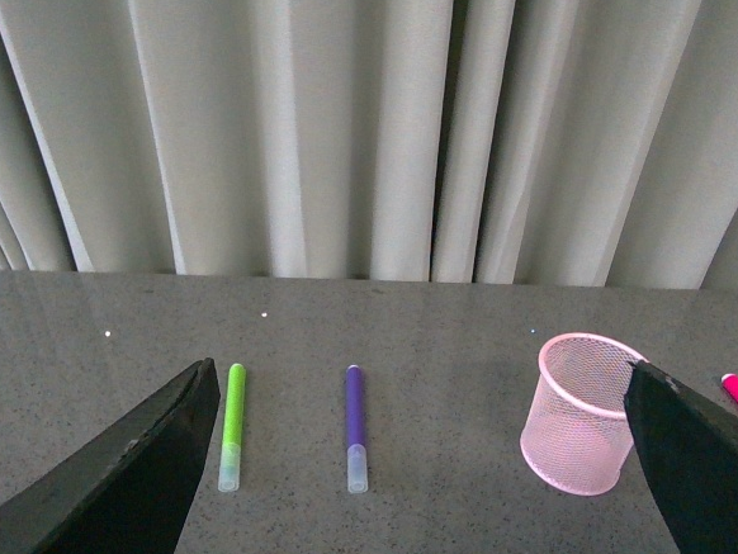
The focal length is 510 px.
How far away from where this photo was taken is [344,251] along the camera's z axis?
666 mm

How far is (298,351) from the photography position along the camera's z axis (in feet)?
1.757

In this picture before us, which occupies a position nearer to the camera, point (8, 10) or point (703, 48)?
point (8, 10)

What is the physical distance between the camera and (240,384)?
475 millimetres

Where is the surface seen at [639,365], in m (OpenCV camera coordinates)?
(0.053, 0.017, 0.099)

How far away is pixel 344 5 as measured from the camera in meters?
0.502

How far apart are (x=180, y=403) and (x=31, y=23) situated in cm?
56.5

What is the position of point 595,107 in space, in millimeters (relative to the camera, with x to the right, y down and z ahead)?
(260, -195, 576)

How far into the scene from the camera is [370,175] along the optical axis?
622mm

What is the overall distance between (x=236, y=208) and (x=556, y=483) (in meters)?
0.472

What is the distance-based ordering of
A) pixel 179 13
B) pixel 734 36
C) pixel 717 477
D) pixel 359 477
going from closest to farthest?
pixel 717 477 < pixel 359 477 < pixel 179 13 < pixel 734 36

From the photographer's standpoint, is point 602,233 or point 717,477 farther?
point 602,233

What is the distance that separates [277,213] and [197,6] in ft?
0.775

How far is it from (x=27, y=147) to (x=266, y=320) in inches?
13.12

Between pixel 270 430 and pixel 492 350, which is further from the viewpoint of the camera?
pixel 492 350

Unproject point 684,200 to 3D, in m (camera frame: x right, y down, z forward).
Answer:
(0.398, -0.096, 0.631)

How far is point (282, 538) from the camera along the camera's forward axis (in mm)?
357

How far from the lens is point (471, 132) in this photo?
556mm

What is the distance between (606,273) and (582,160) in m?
0.161

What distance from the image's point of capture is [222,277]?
0.658 m

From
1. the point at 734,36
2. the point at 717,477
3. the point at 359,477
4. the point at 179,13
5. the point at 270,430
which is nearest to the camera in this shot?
the point at 717,477

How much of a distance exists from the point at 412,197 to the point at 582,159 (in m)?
0.214

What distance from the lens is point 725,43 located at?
537 millimetres
